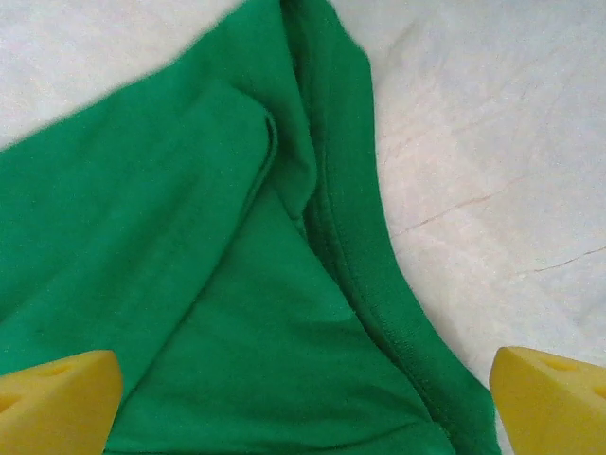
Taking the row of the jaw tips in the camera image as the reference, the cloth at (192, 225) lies above it.
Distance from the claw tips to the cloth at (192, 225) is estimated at 3 inches.
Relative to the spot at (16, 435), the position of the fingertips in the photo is higher.
